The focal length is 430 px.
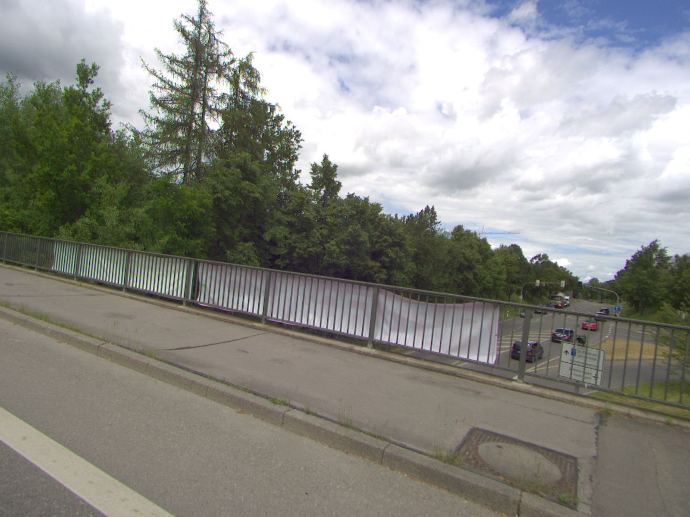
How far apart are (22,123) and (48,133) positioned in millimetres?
5054

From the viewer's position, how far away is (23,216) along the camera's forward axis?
15955 mm

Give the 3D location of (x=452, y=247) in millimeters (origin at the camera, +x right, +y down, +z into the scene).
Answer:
(12267, -1139, 49364)

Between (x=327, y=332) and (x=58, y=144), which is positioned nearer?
(x=327, y=332)

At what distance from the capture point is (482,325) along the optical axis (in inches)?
237

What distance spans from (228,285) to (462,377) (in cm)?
2386

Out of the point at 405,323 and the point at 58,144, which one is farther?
the point at 58,144

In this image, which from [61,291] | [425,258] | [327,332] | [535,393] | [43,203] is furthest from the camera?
[425,258]

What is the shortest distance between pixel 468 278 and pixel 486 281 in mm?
6378

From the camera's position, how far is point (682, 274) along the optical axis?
70712mm

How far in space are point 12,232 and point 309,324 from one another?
14.4 metres

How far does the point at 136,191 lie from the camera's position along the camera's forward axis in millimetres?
20094

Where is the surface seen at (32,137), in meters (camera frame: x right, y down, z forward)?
(-12.90, -4.81, 17.15)

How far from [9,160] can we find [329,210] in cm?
1689

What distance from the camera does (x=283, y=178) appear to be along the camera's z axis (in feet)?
104

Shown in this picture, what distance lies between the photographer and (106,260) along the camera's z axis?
10.5 m

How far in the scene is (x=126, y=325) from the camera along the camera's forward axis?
684 cm

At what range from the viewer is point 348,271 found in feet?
114

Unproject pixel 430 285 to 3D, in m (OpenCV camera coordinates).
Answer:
(8.30, 2.58, 41.66)

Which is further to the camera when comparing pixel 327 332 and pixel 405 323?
pixel 327 332

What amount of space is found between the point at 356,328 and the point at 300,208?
20.8 meters

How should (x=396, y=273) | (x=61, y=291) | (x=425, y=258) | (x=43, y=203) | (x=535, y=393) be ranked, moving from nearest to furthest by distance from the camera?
(x=61, y=291), (x=43, y=203), (x=535, y=393), (x=396, y=273), (x=425, y=258)

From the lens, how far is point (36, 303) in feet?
25.6
